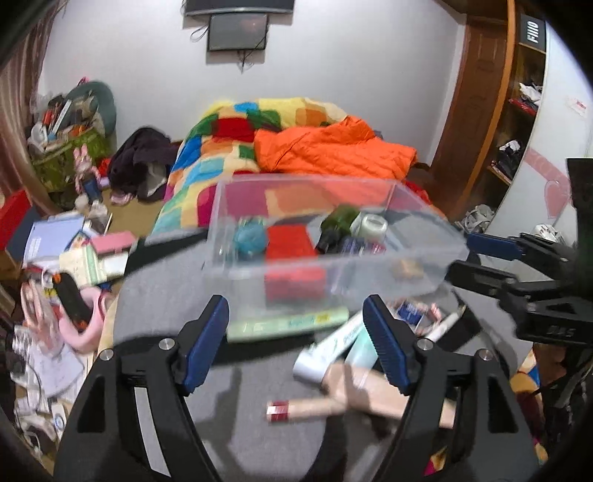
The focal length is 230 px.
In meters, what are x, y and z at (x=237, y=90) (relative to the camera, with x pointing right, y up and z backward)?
(-0.435, 1.084, -1.360)

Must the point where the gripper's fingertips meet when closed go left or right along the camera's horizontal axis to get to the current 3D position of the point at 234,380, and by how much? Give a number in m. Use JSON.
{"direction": "left", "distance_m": 0.048}

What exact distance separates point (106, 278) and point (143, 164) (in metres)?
0.485

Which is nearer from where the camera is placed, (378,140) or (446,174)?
(378,140)

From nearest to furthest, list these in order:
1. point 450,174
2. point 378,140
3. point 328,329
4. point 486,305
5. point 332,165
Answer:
point 328,329 < point 486,305 < point 332,165 < point 378,140 < point 450,174

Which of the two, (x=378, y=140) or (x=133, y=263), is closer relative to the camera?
(x=133, y=263)

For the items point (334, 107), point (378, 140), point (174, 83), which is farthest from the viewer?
point (174, 83)

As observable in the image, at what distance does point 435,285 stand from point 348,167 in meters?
0.423

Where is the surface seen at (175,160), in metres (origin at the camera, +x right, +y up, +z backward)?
(-0.478, 0.310, -0.769)

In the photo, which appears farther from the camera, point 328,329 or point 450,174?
point 450,174

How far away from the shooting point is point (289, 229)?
0.300m

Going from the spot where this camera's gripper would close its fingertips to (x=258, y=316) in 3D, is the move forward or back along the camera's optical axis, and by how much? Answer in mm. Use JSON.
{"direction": "forward", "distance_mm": 49}

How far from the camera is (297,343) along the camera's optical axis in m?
0.182

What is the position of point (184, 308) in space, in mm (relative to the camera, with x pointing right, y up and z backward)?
(-108, -66, -193)

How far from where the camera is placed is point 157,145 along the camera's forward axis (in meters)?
0.745

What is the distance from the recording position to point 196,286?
0.216 m

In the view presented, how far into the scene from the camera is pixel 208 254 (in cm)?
14.8

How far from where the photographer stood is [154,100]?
1.185m

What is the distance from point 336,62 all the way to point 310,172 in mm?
1465

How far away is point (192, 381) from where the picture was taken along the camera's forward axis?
6.2 cm

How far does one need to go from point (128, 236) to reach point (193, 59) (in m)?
1.357

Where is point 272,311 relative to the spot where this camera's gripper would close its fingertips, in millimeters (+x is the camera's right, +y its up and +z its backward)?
(-20, -24, -50)

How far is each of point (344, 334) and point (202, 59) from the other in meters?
1.767

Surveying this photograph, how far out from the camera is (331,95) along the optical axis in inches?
61.30

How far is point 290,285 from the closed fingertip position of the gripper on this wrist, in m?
0.034

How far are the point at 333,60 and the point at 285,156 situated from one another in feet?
4.578

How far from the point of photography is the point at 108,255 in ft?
1.596
